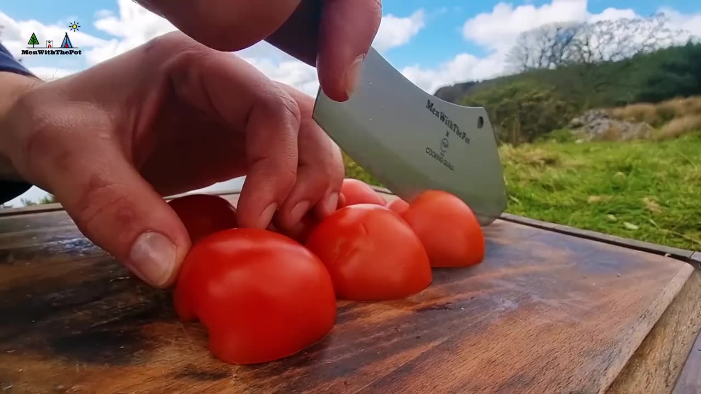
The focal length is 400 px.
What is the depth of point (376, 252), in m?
0.171
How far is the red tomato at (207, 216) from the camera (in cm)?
19.2
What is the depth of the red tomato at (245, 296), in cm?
13.0
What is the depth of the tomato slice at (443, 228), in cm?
20.5
